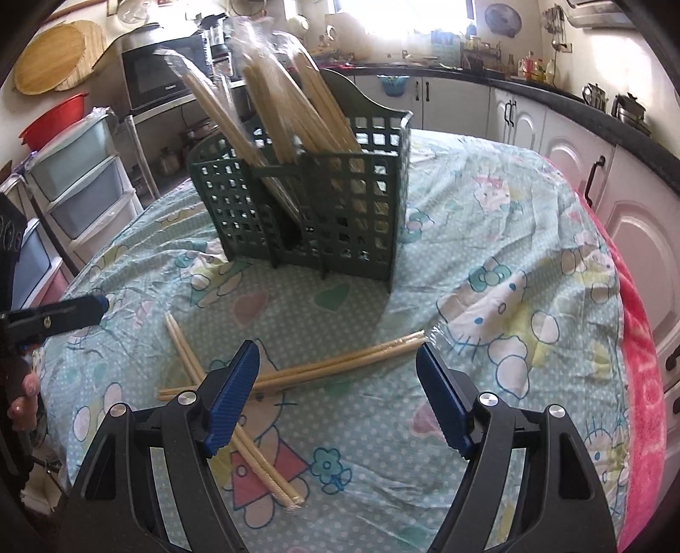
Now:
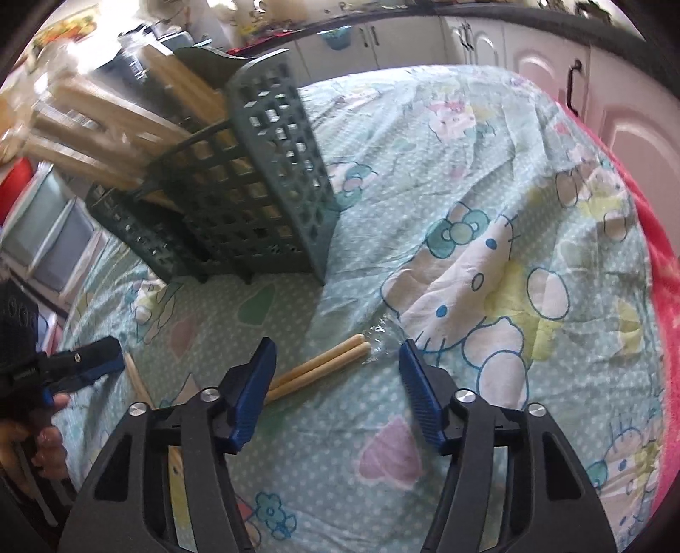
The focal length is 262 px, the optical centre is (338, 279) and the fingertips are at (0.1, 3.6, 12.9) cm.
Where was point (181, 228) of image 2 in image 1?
[281, 216]
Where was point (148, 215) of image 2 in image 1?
[258, 194]
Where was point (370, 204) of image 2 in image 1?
[428, 244]
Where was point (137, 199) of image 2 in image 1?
[256, 177]
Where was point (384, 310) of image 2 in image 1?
[438, 317]
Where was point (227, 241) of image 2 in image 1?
[328, 238]
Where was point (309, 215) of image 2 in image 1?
[396, 239]
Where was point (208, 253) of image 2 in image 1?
[298, 244]
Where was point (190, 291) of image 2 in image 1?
[260, 272]
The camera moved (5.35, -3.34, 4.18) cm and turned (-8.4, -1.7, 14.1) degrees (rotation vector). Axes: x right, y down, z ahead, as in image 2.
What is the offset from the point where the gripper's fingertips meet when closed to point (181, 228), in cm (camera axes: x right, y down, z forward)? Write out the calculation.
In image 1: (281, 216)
Lens distortion: too large to triangulate
Depth by eye: about 14.6 cm
Right of the camera: about -10.2 cm
Down from the camera: about -3.3 cm
Offset = (right, down, depth) - fingertips = (-10.2, -3.3, 14.6) - (0.1, 3.6, 12.9) = (-10.3, -6.9, 1.7) cm
Between the fingers? no
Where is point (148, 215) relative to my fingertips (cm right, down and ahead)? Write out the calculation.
In image 1: (258, 194)
Lens distortion: too large to triangulate
Depth by eye: about 13.2 cm
Right of the camera: about -12.3 cm
Down from the camera: about -4.2 cm
Offset = (right, down, depth) - fingertips = (-12.3, -4.2, 13.2) - (0.1, 3.6, 12.9) = (-12.4, -7.8, 0.3) cm
Between the fingers? no
